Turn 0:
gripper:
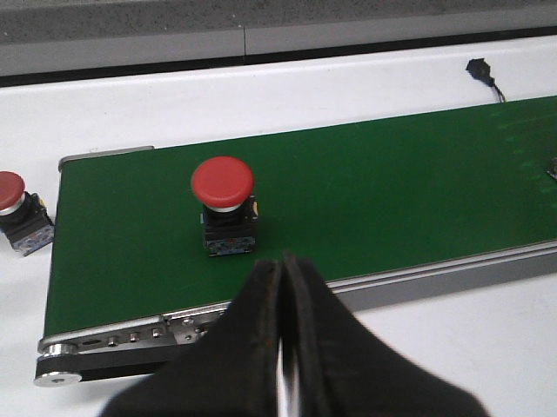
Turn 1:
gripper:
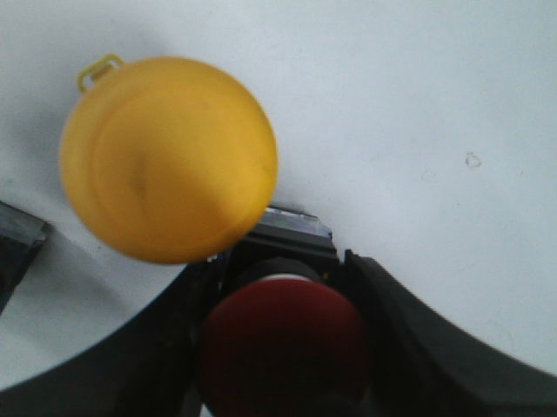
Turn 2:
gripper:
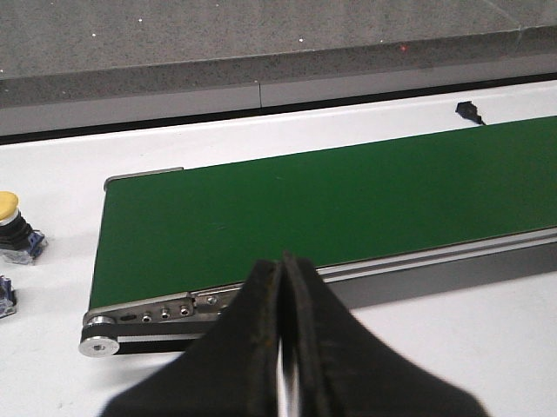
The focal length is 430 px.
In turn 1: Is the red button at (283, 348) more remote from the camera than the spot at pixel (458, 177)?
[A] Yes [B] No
B

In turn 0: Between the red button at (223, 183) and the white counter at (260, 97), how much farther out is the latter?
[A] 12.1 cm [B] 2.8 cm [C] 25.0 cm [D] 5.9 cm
C

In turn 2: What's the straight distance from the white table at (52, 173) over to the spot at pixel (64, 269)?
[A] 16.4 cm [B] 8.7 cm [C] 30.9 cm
A

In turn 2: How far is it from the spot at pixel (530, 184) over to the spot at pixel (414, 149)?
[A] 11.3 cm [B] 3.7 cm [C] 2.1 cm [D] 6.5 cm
A

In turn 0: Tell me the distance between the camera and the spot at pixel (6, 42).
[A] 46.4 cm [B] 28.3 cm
A

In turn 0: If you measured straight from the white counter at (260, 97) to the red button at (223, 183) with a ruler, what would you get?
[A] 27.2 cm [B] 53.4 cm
A

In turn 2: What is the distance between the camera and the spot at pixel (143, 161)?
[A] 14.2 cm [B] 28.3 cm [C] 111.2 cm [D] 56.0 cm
D

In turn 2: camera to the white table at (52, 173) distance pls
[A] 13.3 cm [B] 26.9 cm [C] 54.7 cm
C

